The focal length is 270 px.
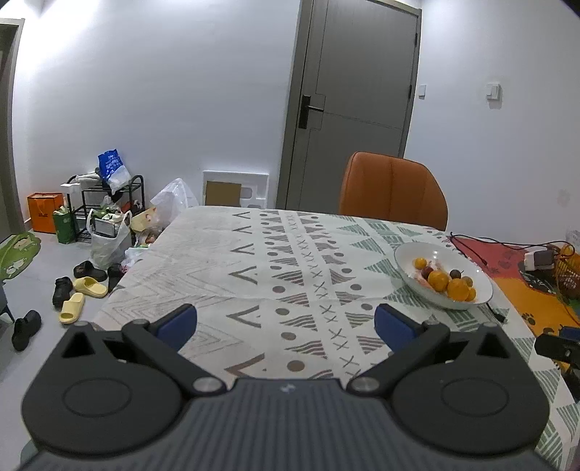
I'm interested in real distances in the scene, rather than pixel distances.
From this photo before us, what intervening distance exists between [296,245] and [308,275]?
0.338 ft

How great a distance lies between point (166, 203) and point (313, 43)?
1.447 metres

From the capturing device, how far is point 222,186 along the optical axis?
1.777 metres

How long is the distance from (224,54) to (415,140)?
141.9 cm

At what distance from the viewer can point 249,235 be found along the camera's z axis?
0.528 metres

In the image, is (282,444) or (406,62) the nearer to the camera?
(282,444)

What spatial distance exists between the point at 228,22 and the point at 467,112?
5.150 ft

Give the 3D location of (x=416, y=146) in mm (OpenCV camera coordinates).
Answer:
(895, -660, 1631)

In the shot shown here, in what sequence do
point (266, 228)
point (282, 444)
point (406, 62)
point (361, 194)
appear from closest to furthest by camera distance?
point (282, 444) → point (266, 228) → point (361, 194) → point (406, 62)

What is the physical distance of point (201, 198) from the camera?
5.935 ft

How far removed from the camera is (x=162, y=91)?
1489 millimetres

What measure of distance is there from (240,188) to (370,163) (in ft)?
3.599

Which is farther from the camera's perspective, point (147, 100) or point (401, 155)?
point (401, 155)

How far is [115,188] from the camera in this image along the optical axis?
5.041 ft

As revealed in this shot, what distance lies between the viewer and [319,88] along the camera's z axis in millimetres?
1574

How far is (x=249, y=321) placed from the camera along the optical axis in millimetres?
318

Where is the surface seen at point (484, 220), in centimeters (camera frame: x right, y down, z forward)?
(92.9, -9.9, 101.9)

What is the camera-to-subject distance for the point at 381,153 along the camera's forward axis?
179.4cm

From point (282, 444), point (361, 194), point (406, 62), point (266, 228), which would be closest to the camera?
point (282, 444)

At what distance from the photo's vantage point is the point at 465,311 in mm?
375

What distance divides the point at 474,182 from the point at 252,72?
1476 millimetres

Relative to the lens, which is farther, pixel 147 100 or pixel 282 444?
pixel 147 100

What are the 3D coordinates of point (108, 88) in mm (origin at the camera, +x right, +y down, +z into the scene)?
(-1304, -1120, 1400)
